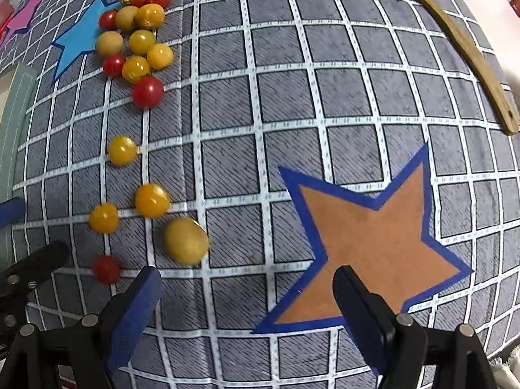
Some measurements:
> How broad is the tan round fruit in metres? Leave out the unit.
0.029
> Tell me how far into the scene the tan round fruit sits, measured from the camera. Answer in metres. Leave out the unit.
0.142
